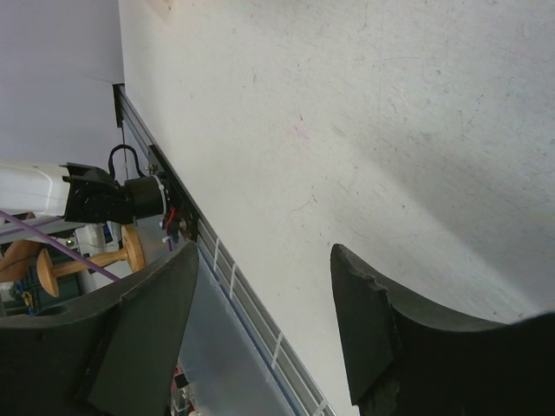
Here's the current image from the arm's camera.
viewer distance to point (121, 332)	0.078 metres
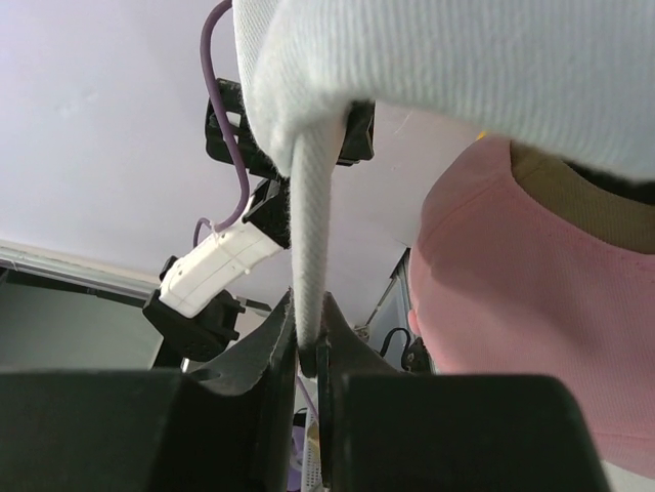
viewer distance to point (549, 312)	0.147 metres
